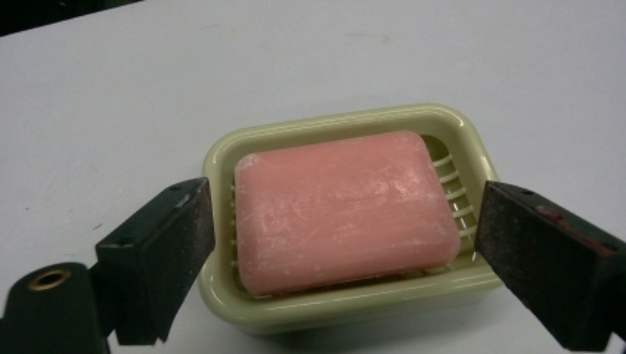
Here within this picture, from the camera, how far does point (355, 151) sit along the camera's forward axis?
0.402 ft

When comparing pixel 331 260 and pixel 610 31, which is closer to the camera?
pixel 331 260

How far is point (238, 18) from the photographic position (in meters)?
0.24

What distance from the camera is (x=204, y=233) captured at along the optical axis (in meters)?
0.09

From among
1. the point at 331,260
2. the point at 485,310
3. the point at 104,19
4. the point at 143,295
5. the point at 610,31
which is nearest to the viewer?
the point at 143,295

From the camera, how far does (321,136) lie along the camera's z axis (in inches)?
5.85

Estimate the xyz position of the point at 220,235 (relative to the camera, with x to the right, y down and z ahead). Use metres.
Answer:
(-0.033, 0.022, 0.117)

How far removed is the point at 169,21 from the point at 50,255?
0.18 metres

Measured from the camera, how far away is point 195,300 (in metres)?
0.14

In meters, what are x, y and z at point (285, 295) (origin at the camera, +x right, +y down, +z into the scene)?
(-0.009, 0.043, 0.114)

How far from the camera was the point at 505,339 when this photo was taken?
0.13 metres

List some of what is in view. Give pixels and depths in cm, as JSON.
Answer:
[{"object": "pale green soap dish", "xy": [325, 313], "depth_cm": 11.0}, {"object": "pink soap bar", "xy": [343, 211], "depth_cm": 11.2}]

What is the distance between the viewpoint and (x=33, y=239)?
161mm

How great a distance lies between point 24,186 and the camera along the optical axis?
0.578 feet

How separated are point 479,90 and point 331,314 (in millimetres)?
160

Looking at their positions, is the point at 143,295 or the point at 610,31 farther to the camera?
the point at 610,31

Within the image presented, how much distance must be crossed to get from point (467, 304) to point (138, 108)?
8.27 inches

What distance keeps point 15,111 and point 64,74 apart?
1.48 inches
